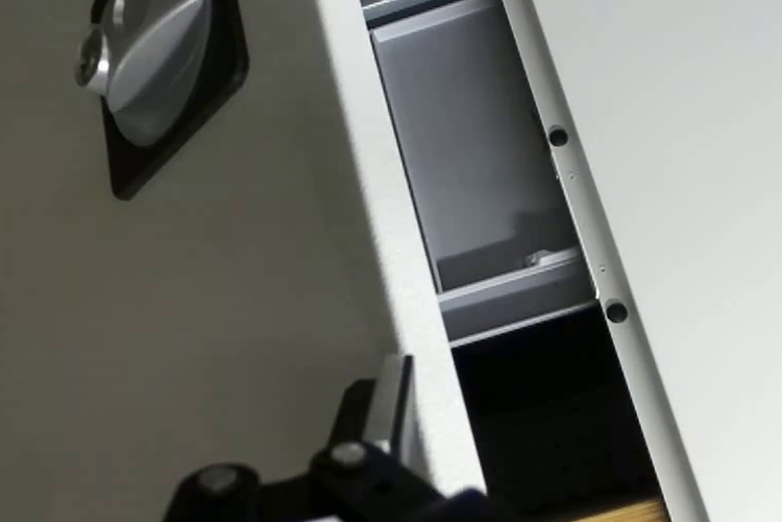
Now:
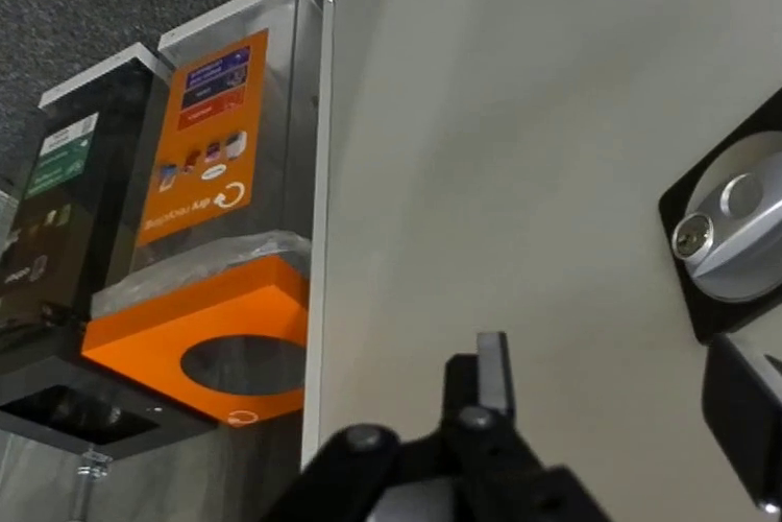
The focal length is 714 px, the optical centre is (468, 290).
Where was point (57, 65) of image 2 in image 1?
out of view
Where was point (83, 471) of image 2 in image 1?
out of view
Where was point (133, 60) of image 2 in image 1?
out of view
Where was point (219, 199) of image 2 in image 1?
out of view
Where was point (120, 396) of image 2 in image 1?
out of view
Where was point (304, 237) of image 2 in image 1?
out of view
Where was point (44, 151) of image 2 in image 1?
out of view
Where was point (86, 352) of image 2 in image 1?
out of view
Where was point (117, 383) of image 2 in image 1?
out of view
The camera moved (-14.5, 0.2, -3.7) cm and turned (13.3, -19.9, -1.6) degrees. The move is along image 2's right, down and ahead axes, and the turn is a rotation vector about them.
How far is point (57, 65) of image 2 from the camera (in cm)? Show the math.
Same point in image 1: out of view, so can't triangulate
Depth ≈ 137.8 cm
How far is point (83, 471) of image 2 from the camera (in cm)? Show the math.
Same point in image 1: out of view, so can't triangulate
Depth ≈ 127.9 cm
